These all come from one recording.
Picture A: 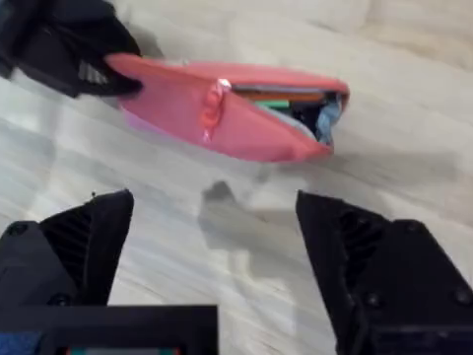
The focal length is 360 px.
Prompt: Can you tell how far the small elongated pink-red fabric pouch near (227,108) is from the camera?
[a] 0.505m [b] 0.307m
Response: [b] 0.307m

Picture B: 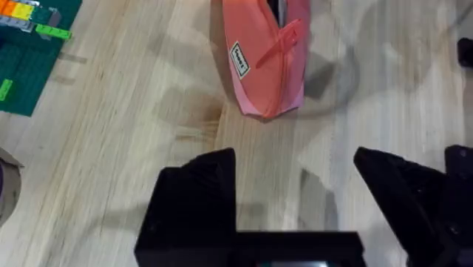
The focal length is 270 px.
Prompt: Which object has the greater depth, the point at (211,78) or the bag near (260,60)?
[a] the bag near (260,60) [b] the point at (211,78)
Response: [b] the point at (211,78)

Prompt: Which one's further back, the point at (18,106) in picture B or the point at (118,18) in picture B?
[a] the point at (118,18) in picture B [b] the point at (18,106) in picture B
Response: [a] the point at (118,18) in picture B

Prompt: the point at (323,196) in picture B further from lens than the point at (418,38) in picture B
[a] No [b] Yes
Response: [a] No

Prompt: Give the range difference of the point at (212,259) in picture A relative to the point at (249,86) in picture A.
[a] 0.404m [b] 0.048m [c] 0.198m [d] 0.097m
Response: [d] 0.097m

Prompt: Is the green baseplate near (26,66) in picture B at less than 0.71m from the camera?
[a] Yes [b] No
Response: [a] Yes

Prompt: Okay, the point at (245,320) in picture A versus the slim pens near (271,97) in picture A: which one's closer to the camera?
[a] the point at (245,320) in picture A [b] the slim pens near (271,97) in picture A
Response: [b] the slim pens near (271,97) in picture A

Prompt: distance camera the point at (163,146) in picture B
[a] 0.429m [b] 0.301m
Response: [b] 0.301m

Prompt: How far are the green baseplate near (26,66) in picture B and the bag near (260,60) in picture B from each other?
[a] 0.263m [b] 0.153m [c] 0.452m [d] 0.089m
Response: [a] 0.263m

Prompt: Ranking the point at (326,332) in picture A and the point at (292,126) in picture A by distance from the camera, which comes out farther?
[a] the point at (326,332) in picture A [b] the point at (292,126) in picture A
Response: [a] the point at (326,332) in picture A

